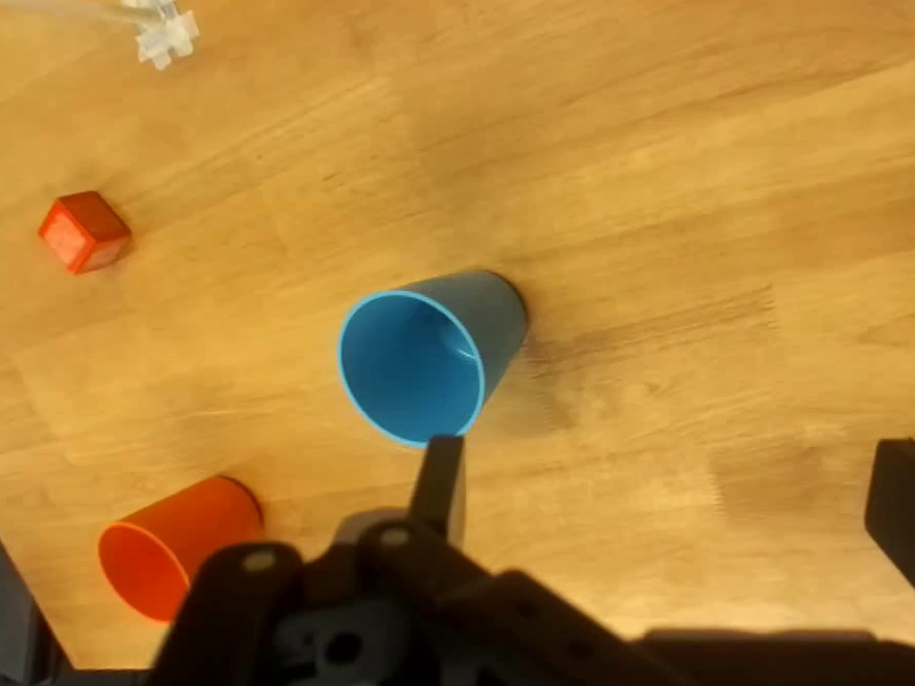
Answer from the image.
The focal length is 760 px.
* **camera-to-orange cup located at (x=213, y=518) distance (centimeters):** 50.8
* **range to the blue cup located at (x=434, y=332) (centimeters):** 42.2
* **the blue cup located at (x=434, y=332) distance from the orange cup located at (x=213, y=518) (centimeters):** 21.5
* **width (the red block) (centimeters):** 4.4
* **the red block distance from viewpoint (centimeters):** 46.9
